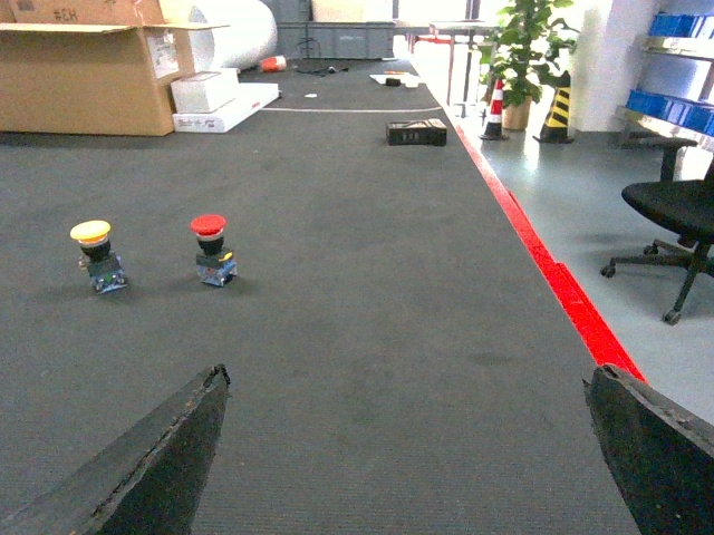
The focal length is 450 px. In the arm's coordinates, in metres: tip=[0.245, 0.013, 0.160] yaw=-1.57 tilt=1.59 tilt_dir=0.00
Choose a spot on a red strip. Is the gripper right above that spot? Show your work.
Red strip: pixel (606, 350)
Spot straight below the gripper: below the picture
Gap right in the picture ≈ 0.229 m
Gap up in the picture ≈ 0.280 m
Picture right, in the arm's axes = (cos(yaw), sin(yaw)) = (cos(-1.57), sin(-1.57)) = (0.001, -1.000)
Picture up, in the arm's axes = (-sin(yaw), cos(yaw)) = (1.000, 0.001)
Move = gap right × picture right + gap up × picture up = 0.229 × (0.001, -1.000) + 0.280 × (1.000, 0.001) = (0.280, -0.229) m
New position = tip + move = (0.245, 0.013) + (0.280, -0.229) = (0.525, -0.216) m
Length of the move = √(0.280² + (-0.229)²) = 0.362 m
Lined up (within 0.02 m)? 0.362 ≥ 0.02, so no
